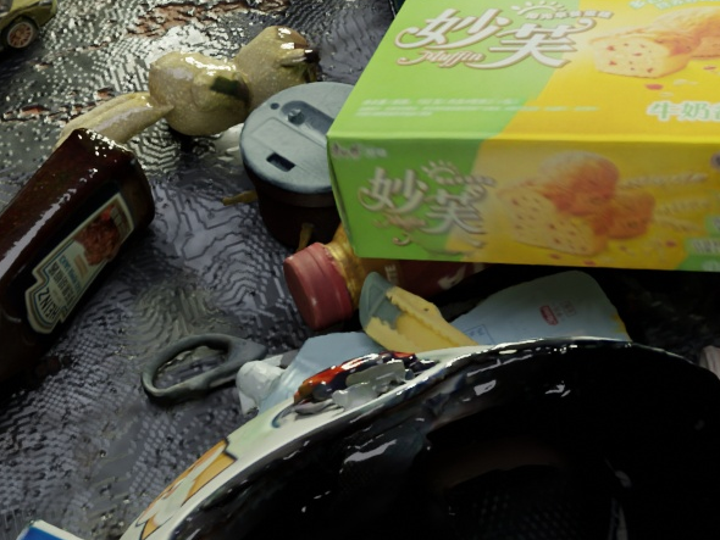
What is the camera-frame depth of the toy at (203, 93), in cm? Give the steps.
Edge pixels: (62, 128), (317, 61)
True span across the line of sight ≈ 14.8 cm
Span in the image = √((317 - 62)² + (128 - 61)²) = 264 px
Focal length ≈ 1120 px
Depth = focal length × true span / span in the image = 1120 × 14.8 / 264 = 62.8 cm
